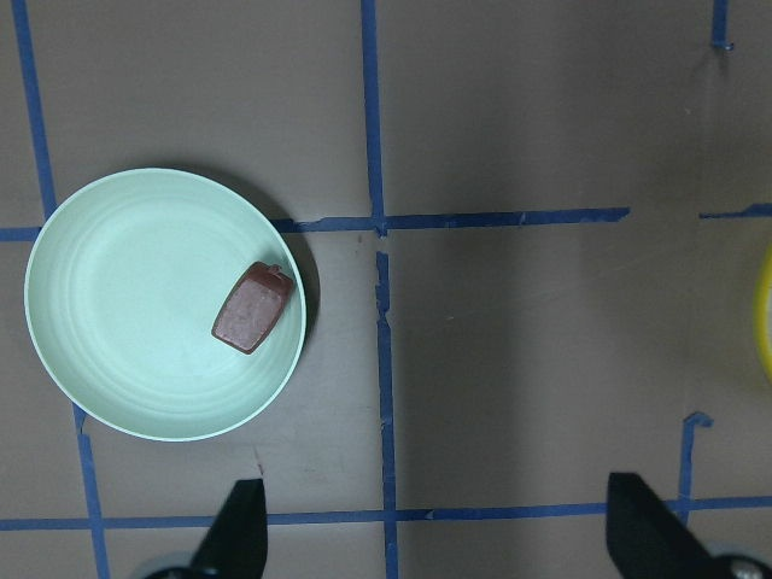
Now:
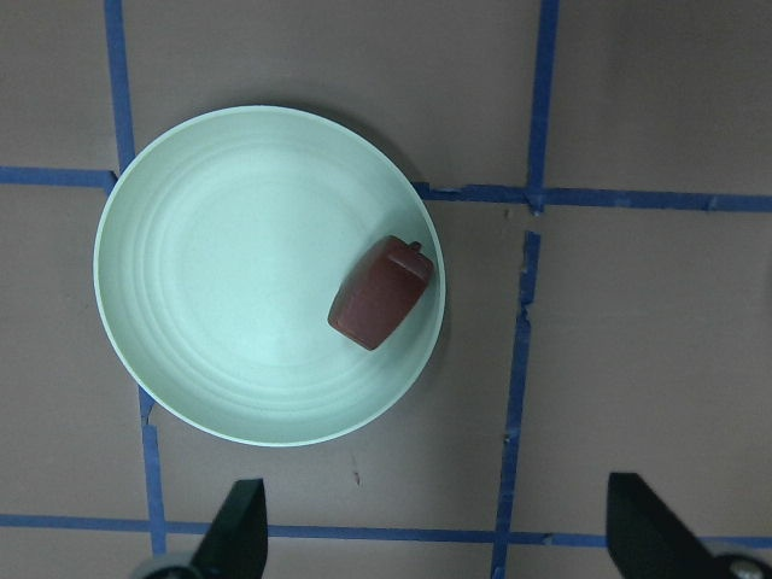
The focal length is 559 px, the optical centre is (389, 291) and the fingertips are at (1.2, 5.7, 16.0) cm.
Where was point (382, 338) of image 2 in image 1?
[256, 343]
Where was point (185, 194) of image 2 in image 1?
[97, 241]
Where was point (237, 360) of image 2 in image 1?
[149, 373]
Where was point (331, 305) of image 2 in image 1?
[214, 321]
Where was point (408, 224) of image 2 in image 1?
[274, 253]
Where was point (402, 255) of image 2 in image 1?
[264, 275]
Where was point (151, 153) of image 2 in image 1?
[65, 210]
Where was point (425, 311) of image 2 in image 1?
[295, 321]
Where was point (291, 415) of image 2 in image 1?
[197, 416]
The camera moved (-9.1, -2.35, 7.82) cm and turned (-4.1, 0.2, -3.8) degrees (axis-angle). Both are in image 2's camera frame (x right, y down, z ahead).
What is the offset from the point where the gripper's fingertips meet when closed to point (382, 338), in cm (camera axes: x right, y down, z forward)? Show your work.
Same point in image 1: (256, 343)
Lens distortion: small
With the camera's turn undone = (256, 343) rotated by (4.1, -0.2, 3.8) degrees = (253, 294)
Parallax in x = 253 - 382 = -129 px
Pixels from centre = 253 - 389 = -136 px
Depth = (focal length · move right - pixels from centre · move ahead) / parallax = (559 · (-9.1) - (-136) · 7.82) / (-129) = (-5086.9 - (-1063.52)) / (-129) = -4023.38 / (-129) = 31.2 cm
Right of the camera = (x - centre x) · depth / focal length = (382 - 389) · 31.2 / 559 = -0.4 cm
Down from the camera = (y - centre y) · depth / focal length = (338 - 291) · 31.2 / 559 = 2.6 cm
From the fingertips = (right, down, depth) - fingertips = (-0.4, 2.6, 31.2) - (1.2, 5.7, 16.0) = (-1.6, -3.1, 15.2) cm
If I closed now, would that point be between the fingertips? no
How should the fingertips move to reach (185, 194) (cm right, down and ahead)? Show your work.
Same point in image 1: (97, 241)
Lens distortion: small
With the camera's turn undone = (97, 241) rotated by (4.1, -0.2, 3.8) degrees = (97, 181)
Parallax in x = 97 - 185 = -88 px
Pixels from centre = 97 - 389 = -292 px
Depth = (focal length · move right - pixels from centre · move ahead) / parallax = (559 · (-9.1) - (-292) · 7.82) / (-88) = (-5086.9 - (-2283.44)) / (-88) = -2803.46 / (-88) = 31.9 cm
Right of the camera = (x - centre x) · depth / focal length = (185 - 389) · 31.9 / 559 = -11.6 cm
Down from the camera = (y - centre y) · depth / focal length = (194 - 291) · 31.9 / 559 = -5.5 cm
From the fingertips = (right, down, depth) - fingertips = (-11.6, -5.5, 31.9) - (1.2, 5.7, 16.0) = (-12.8, -11.2, 15.9) cm
If I closed now, would that point be between the fingertips? no
